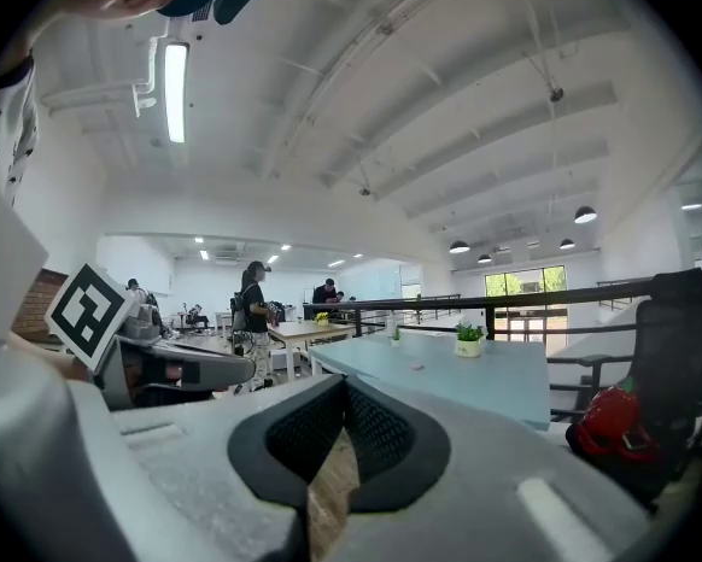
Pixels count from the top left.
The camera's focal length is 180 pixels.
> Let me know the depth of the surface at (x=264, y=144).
2.36 metres.
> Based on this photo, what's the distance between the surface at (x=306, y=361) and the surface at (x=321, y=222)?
2.70 metres.
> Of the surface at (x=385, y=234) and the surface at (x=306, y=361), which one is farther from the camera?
The surface at (x=385, y=234).
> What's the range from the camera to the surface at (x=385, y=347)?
1.06 metres.
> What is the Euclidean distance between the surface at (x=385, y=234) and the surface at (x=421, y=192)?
1.42 metres.
